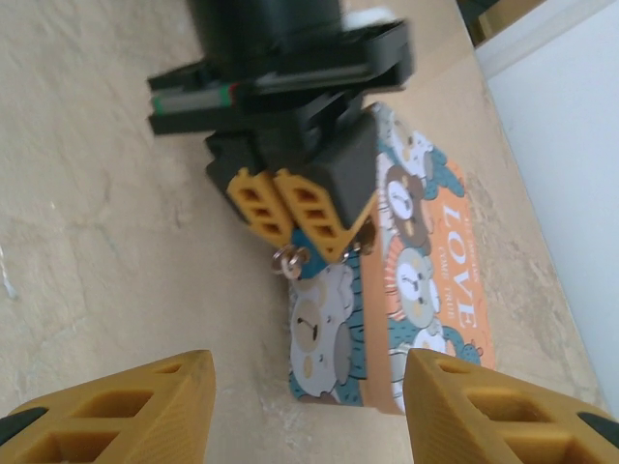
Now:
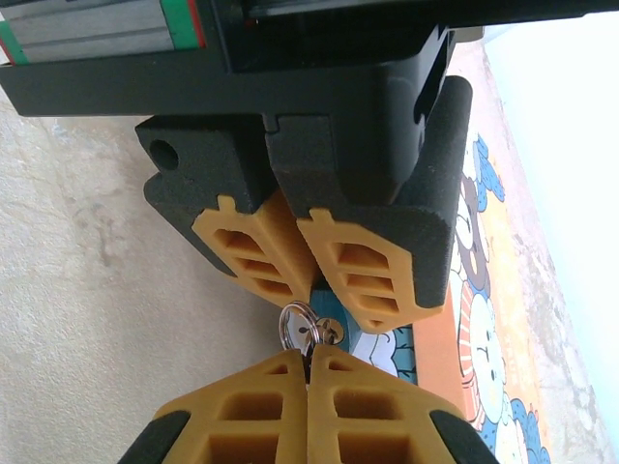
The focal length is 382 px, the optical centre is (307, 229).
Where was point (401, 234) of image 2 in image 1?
[319, 174]
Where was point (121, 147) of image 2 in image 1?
[189, 156]
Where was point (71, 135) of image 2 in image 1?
[161, 149]
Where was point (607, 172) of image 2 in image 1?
[607, 189]
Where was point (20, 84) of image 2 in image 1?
[163, 115]
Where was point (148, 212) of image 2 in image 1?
[204, 197]
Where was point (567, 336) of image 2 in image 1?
[567, 339]
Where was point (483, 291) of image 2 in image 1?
[419, 249]
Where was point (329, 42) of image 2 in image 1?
[283, 96]
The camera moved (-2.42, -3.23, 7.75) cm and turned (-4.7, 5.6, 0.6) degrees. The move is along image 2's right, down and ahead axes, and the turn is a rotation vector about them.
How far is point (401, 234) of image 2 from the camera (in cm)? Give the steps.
In image 1: (319, 174)
Lens distortion: small
With the camera's turn undone = (319, 174) rotated by (4.7, -5.6, -0.6) degrees = (281, 141)
Disparity in x = 281 − 401 = -120 px
Pixels from centre = 281 − 307 = -26 px
Depth = (focal length × move right − pixels from centre × move ahead) ÷ disparity = (382 × (-2.42) − (-26) × 7.75) ÷ (-120) = (-924.44 − (-201.5)) ÷ (-120) = -722.94 ÷ (-120) = 6.0 cm
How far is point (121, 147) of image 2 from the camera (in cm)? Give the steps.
In image 1: (189, 156)
Lens distortion: small
With the camera's turn undone = (189, 156) rotated by (4.7, -5.6, -0.6) degrees = (143, 121)
Disparity in y = 121 − 147 = -26 px
Pixels from centre = 121 − 229 = -108 px
Depth = (focal length × move down − pixels from centre × move ahead) ÷ disparity = (382 × (-3.23) − (-108) × 7.75) ÷ (-26) = (-1233.86 − (-837)) ÷ (-26) = -396.86 ÷ (-26) = 15.3 cm
